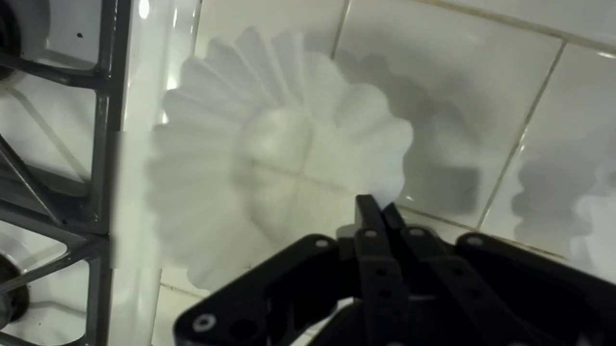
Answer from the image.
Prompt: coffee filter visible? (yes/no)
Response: yes

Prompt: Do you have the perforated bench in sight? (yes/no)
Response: no

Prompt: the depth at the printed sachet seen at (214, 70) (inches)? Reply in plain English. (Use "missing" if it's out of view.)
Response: missing

